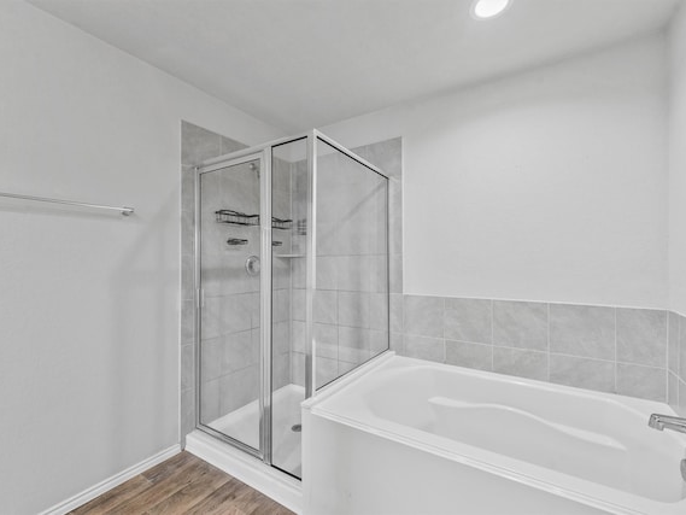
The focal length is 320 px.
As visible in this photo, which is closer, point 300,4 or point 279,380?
point 300,4

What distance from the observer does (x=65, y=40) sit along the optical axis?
1.56 metres

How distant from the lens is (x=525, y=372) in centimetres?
191

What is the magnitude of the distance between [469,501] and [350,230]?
4.61 ft

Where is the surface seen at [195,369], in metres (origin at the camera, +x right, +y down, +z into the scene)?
(-1.00, 0.76, 2.14)

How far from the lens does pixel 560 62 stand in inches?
72.7

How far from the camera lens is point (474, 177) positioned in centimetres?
209

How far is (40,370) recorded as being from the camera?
146 centimetres

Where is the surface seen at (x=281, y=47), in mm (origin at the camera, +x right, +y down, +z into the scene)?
(-340, -1158, 1747)

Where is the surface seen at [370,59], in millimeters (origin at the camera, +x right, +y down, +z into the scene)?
(161, -1154, 1849)

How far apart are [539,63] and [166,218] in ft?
8.02

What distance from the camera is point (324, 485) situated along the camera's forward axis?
1468 mm

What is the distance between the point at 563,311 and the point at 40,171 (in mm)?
2789

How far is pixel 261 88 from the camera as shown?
2.15 m

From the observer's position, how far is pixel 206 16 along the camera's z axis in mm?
1522

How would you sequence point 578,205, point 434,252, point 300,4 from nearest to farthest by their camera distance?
point 300,4 → point 578,205 → point 434,252

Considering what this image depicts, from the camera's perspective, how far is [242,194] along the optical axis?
1.96 m

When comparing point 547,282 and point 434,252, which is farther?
point 434,252

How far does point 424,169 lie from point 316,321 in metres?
1.34

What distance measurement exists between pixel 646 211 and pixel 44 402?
10.2ft

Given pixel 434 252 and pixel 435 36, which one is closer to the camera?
pixel 435 36

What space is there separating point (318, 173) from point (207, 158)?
1004 millimetres

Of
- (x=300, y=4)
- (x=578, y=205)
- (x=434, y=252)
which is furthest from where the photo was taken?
(x=434, y=252)
